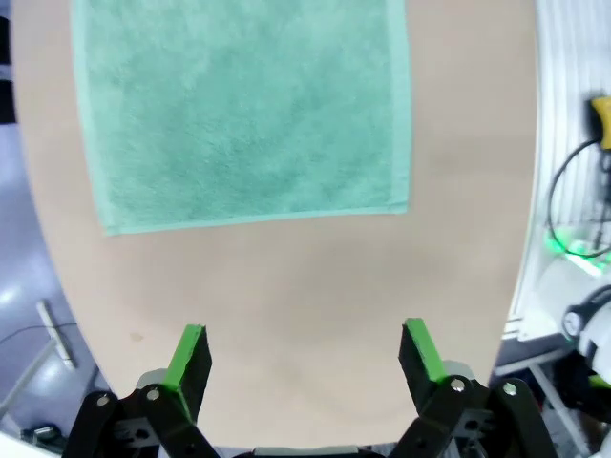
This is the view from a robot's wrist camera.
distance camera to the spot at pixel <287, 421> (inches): 19
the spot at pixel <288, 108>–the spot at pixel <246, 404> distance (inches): 16
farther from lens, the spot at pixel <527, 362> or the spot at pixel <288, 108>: spot at pixel <527, 362>
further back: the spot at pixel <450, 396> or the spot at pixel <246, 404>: spot at pixel <246, 404>
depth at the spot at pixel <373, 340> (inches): 16
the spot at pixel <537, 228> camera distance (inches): 19
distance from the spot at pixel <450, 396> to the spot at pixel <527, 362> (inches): 82
